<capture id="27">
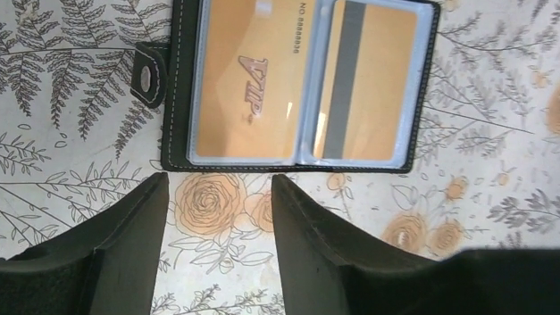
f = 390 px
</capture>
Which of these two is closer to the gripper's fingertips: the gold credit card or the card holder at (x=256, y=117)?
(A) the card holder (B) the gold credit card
A
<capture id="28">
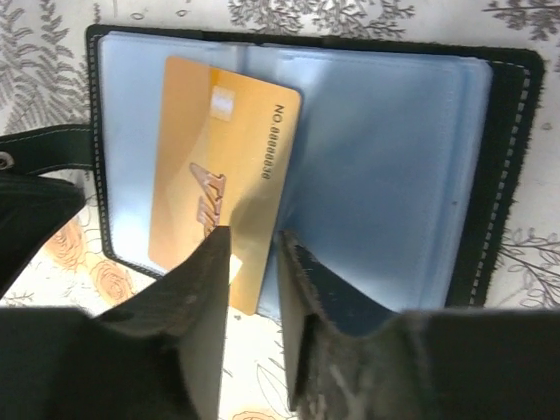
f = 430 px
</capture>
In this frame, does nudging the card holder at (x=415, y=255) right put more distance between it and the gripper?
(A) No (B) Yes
B
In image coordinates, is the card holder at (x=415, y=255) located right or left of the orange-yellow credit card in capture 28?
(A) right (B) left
A
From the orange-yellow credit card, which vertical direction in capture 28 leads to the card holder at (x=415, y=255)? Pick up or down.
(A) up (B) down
B
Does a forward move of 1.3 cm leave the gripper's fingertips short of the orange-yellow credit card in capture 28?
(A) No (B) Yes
B
